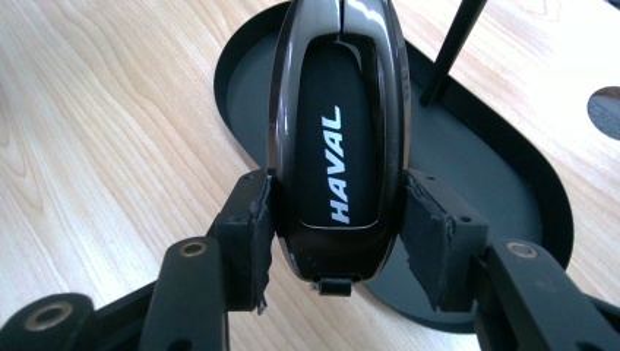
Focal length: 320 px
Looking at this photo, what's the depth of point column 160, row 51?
30.5 cm
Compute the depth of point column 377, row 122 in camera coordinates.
8.8 cm
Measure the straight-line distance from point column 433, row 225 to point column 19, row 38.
43.9 cm
